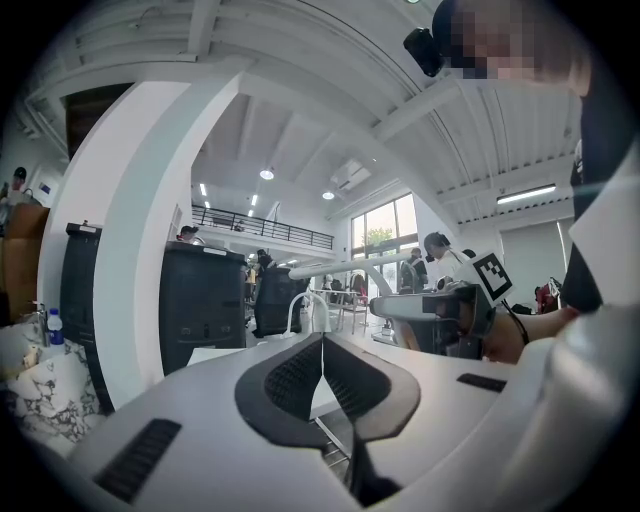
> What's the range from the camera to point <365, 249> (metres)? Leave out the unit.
6.39
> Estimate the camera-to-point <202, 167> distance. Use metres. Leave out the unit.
4.61
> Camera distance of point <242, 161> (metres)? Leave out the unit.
5.14
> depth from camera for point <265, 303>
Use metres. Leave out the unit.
1.20
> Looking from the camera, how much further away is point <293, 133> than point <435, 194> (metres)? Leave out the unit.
1.79
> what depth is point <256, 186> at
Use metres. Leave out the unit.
5.91
